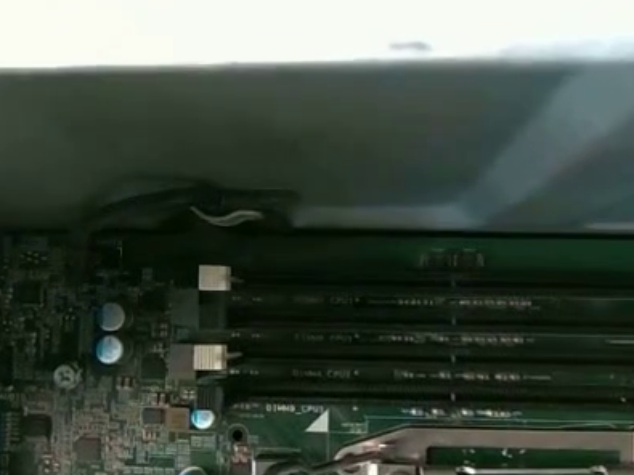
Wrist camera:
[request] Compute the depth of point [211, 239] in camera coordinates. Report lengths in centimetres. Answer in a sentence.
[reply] From where the picture was taken, point [211, 239] is about 18.1 centimetres away.
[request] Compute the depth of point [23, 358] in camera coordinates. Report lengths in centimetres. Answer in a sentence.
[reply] From where the picture was taken, point [23, 358] is about 18.1 centimetres away.
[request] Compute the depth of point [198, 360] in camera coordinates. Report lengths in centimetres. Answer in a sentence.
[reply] From where the picture was taken, point [198, 360] is about 15.8 centimetres away.
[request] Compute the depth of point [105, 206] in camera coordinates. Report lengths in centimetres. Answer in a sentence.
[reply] From where the picture was taken, point [105, 206] is about 14.0 centimetres away.
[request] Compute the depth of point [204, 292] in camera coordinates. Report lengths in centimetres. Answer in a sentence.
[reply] From where the picture was taken, point [204, 292] is about 16.6 centimetres away.
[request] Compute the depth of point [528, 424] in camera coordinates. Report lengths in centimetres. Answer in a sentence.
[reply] From where the picture was taken, point [528, 424] is about 16.8 centimetres away.
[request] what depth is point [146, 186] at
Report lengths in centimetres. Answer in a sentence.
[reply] The camera sees point [146, 186] at a depth of 14.0 centimetres.
